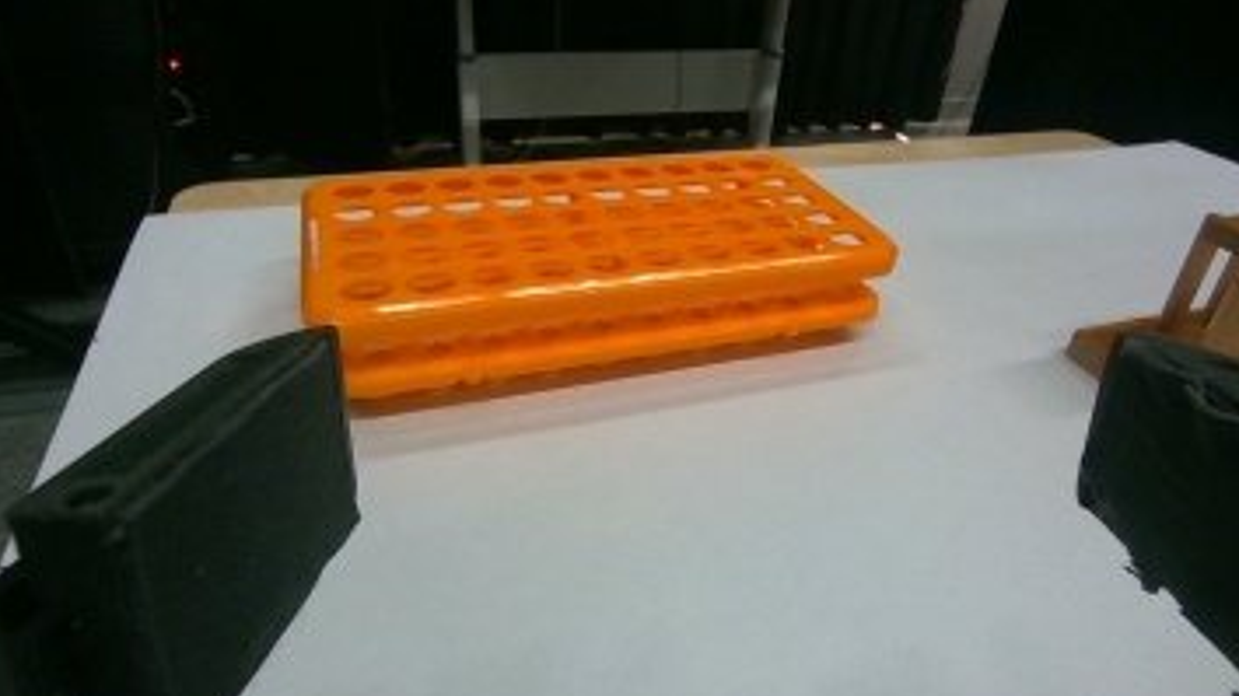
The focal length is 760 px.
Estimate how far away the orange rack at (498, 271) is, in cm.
31.8
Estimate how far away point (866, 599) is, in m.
0.230
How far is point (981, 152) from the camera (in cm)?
67.2
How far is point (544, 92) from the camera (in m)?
1.768
